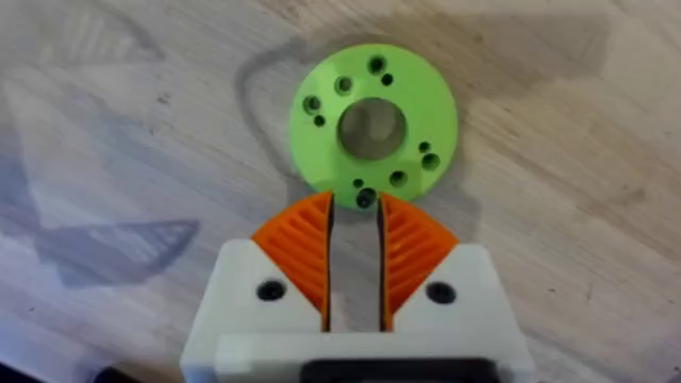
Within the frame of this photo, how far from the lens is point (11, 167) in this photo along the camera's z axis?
0.239 m

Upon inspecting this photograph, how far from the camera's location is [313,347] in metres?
0.106

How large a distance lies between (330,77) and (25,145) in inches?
7.54

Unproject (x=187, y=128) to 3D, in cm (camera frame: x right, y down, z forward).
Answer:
(-9.2, -3.4, 22.7)

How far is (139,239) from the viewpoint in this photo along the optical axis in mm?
251

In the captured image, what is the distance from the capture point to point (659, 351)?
10.45 inches

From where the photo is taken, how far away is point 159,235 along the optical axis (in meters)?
0.250

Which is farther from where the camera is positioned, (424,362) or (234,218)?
(234,218)

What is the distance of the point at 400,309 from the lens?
118mm

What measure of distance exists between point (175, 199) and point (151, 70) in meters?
0.077

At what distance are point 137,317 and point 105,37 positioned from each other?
18.3 cm

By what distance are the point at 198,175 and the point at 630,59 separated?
25.1 centimetres

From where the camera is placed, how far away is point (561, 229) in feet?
0.787

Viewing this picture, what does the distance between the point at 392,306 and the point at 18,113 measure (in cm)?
24.6

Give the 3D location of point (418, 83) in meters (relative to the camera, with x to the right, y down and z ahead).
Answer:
(0.037, -0.052, 0.198)

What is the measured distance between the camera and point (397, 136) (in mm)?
223

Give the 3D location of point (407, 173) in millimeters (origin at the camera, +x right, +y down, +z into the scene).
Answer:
(34, -7, 212)

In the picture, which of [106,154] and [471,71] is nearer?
[471,71]

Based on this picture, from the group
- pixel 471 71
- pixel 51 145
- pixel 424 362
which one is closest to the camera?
pixel 424 362

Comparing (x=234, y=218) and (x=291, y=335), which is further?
(x=234, y=218)

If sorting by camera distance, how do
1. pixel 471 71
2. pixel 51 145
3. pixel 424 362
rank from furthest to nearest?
pixel 51 145
pixel 471 71
pixel 424 362

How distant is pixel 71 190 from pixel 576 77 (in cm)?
30.4

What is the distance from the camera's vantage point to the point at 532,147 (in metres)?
0.225
